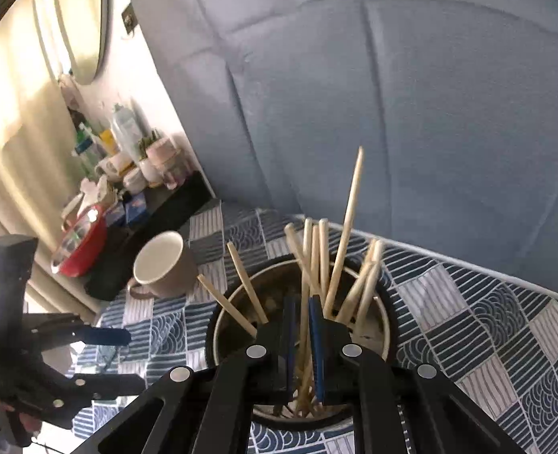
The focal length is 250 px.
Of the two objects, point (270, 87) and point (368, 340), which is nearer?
point (368, 340)

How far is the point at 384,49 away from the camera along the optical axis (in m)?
0.162

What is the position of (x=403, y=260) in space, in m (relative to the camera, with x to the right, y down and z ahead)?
(0.172, 0.045, 0.309)

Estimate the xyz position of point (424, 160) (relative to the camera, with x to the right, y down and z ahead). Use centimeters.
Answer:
(15.0, -7.2, 21.8)

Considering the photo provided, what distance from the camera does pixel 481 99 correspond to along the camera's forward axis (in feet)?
0.446

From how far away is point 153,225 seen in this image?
45.8 cm

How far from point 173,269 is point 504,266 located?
46.2 cm

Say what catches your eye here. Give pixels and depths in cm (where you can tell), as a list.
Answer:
- red bowl [79,240]
- dark shelf [167,204]: 47.7 cm
- taller chopstick [350,224]: 14.2 cm

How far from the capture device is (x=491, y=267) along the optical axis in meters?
0.238

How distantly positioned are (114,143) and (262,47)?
1.931 feet

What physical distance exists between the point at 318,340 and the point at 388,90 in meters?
0.221

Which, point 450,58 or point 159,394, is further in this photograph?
point 450,58

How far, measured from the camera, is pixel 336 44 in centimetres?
18.4

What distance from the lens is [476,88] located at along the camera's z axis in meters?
0.132

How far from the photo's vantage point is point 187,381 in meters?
0.061

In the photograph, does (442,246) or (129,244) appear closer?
(442,246)

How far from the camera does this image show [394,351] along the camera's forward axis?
0.336 feet

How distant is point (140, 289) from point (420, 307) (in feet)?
1.510
